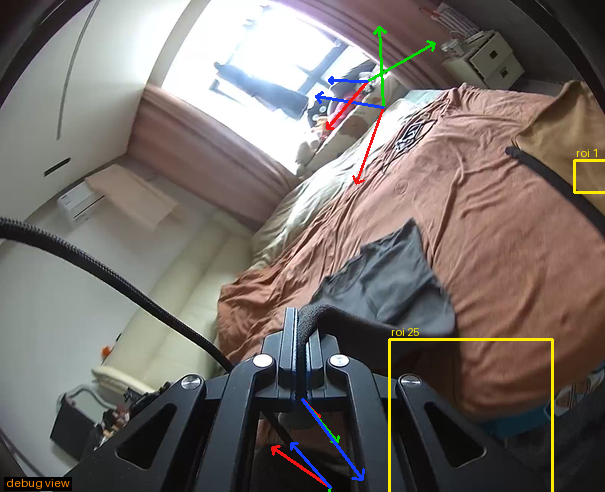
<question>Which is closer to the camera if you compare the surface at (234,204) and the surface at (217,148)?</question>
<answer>the surface at (217,148)</answer>
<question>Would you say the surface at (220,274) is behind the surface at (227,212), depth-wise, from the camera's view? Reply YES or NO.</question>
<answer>NO</answer>
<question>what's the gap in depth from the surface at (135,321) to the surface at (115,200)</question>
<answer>approximately 24 cm</answer>
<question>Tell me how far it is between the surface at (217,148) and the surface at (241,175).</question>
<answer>approximately 31 cm</answer>
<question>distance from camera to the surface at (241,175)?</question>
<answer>approximately 188 cm</answer>
